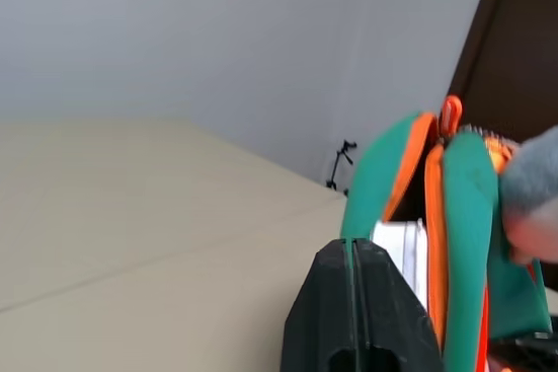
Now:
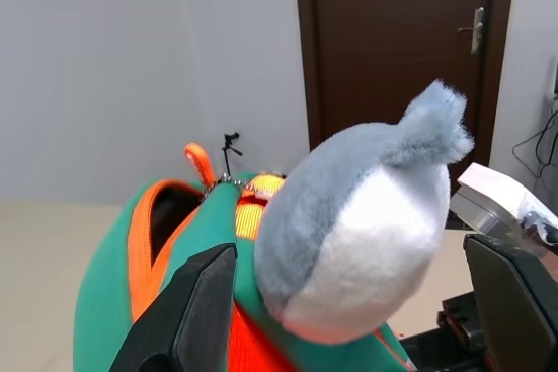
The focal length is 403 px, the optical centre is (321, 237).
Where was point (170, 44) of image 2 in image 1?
[332, 47]
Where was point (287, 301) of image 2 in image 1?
[543, 202]
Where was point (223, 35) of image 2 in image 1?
[379, 54]
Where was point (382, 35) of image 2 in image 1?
[529, 100]
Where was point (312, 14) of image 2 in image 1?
[469, 61]
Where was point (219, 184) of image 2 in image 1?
[472, 129]
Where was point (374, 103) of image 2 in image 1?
hidden
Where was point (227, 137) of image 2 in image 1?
[346, 143]
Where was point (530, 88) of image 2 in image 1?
out of view
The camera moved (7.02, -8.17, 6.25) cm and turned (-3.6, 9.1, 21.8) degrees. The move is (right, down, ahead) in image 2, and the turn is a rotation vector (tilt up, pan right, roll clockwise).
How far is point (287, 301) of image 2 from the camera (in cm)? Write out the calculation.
In image 1: (543, 202)
Lens distortion: small
Without the rotation = (543, 202) rotated by (3.6, -9.1, -21.8) degrees = (438, 116)
Shift in y = 116 - 301 = -185 px
Pixels from centre = 116 - 237 = -121 px
Depth = (focal length * move down - pixels from centre * move ahead) / shift = (403 * (-8.17) - (-121) * 6.25) / (-185) = (-3292.51 - (-756.25)) / (-185) = -2536.26 / (-185) = 13.7 cm
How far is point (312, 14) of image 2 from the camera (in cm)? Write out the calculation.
In image 1: (469, 61)
Lens distortion: small
Without the rotation = (469, 61) rotated by (3.6, -9.1, -21.8) degrees = (326, 5)
Shift in x = 326 - 312 = 14 px
Pixels from centre = 326 - 321 = 5 px
Depth = (focal length * move right - pixels from centre * move ahead) / shift = (403 * 7.02 - 5 * 6.25) / 14 = (2829.06 - 31.25) / 14 = 2797.81 / 14 = 199.8 cm
